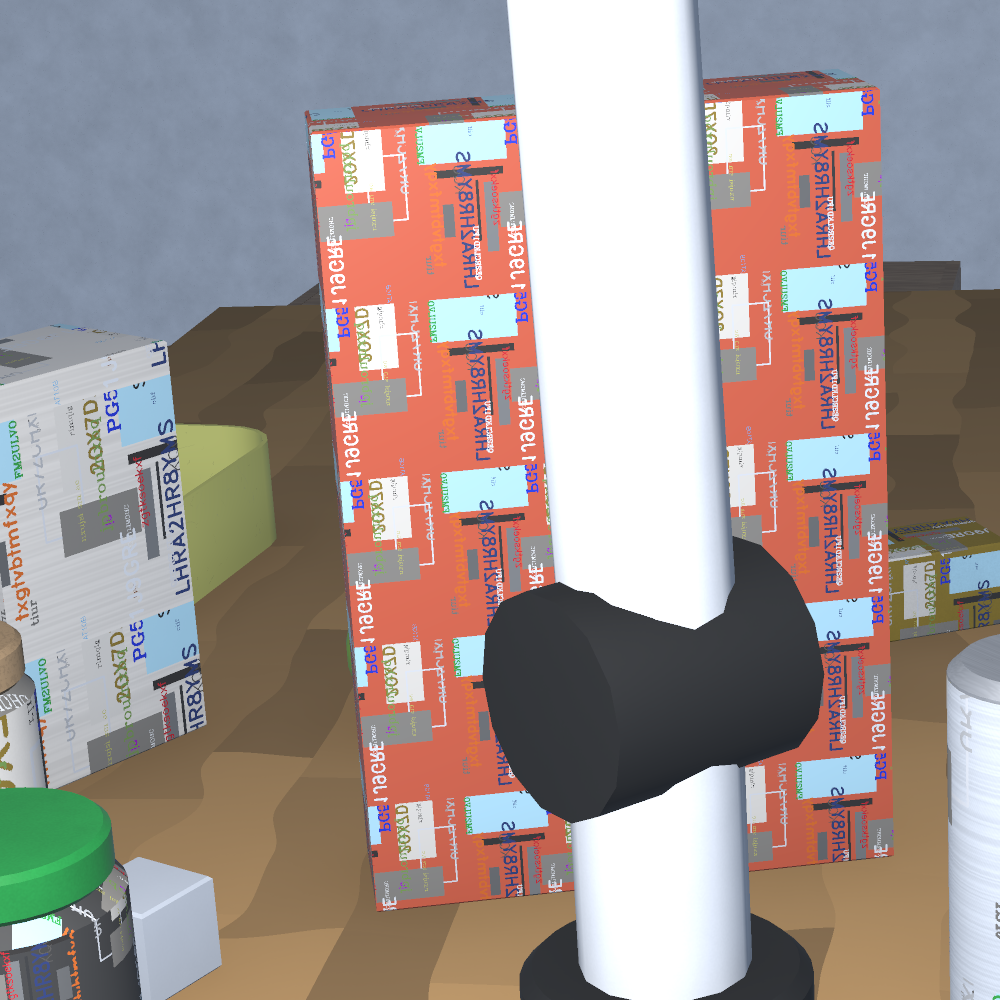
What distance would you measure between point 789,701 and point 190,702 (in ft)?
1.305

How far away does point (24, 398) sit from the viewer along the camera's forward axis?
37.75 inches

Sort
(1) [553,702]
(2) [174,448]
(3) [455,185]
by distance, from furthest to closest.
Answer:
(2) [174,448], (3) [455,185], (1) [553,702]

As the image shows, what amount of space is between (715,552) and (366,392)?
169 millimetres

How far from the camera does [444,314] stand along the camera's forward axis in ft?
2.682

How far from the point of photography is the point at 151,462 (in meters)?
1.012

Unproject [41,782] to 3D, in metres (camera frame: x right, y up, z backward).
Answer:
(-0.157, -0.097, -0.847)

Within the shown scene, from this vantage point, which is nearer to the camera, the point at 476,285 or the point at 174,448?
the point at 476,285

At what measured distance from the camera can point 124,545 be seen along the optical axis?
3.307 ft

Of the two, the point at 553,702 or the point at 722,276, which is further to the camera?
the point at 722,276

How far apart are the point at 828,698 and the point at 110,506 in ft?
1.013

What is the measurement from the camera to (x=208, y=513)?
1.224m

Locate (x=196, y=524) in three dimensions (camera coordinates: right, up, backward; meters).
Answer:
(-0.149, -0.012, -1.212)

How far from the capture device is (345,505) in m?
0.832

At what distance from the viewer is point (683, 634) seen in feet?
2.284

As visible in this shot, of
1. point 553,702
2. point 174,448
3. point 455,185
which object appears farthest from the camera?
point 174,448

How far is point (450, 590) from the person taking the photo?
84.5cm

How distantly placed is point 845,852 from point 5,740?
11.82 inches

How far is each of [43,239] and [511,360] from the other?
10.530 ft

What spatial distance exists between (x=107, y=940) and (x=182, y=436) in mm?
658

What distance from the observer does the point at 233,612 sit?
1.197 metres

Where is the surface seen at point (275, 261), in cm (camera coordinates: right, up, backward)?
(-34.9, 37.1, -384.7)
